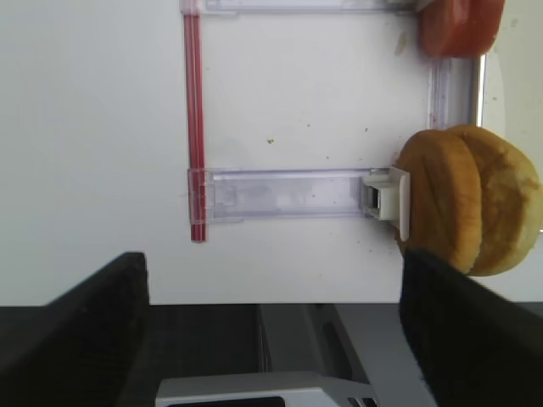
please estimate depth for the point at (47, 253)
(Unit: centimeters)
The camera is 29.5 centimeters from the point at (47, 253).
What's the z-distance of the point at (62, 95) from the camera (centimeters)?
Close to 28.0 centimeters.
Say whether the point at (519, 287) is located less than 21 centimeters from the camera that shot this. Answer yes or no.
no
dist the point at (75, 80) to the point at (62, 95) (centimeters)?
1.3 centimeters or so.
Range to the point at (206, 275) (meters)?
It's roughly 0.301 meters from the lens.
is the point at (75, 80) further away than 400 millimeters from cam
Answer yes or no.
no
